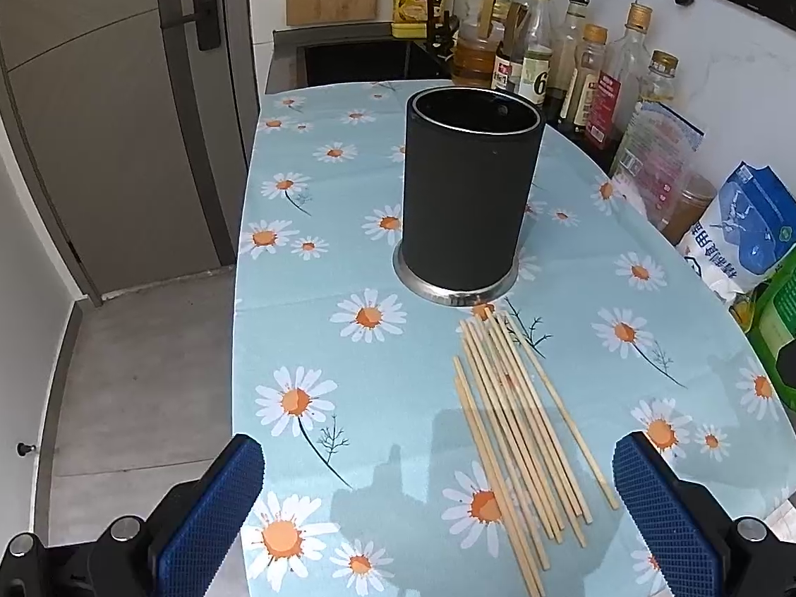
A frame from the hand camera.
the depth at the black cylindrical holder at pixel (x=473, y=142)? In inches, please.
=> About 11.1 inches
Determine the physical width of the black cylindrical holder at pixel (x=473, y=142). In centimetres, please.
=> About 9.8 centimetres
